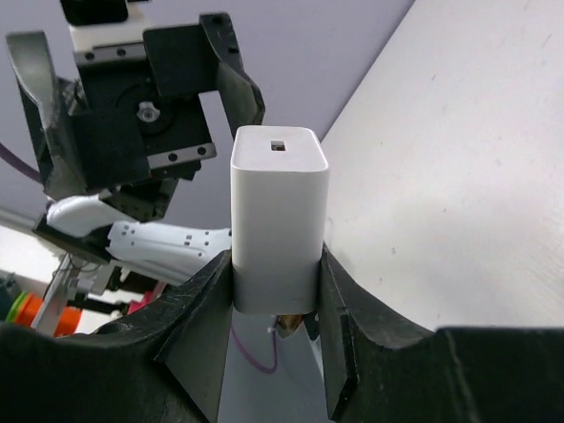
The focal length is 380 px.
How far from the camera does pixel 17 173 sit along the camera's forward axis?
71.0 centimetres

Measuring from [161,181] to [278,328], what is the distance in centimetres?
36.1

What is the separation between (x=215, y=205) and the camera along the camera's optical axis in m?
0.835

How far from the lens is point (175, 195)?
80.4 cm

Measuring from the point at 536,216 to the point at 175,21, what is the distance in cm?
63.5

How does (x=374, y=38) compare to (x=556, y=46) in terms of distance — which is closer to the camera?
(x=556, y=46)

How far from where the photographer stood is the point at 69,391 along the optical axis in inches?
1.78

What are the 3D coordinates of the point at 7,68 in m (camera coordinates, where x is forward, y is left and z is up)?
(0.642, 0.470, 0.245)

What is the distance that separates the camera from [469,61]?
51.1 centimetres

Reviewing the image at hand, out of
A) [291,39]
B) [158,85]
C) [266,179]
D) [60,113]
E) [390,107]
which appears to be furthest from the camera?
[291,39]

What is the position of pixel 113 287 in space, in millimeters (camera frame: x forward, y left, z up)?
(1311, 591, -267)

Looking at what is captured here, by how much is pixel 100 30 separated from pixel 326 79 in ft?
1.877

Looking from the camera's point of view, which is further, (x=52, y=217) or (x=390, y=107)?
(x=390, y=107)

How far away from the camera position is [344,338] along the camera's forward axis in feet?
0.239

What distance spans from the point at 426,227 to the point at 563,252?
6.25 inches

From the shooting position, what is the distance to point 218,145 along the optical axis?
77.7 cm

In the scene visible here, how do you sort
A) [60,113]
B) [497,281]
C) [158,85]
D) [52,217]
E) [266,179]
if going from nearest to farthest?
1. [266,179]
2. [60,113]
3. [158,85]
4. [497,281]
5. [52,217]

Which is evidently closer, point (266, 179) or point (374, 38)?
point (266, 179)

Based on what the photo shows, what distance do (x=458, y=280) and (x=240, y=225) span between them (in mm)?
336

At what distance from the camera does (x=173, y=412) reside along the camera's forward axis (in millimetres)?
73

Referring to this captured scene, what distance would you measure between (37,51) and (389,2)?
69.6 cm

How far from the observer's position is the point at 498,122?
42.4 cm

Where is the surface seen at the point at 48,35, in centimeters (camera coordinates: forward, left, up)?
(63.4, 39.6, 29.7)
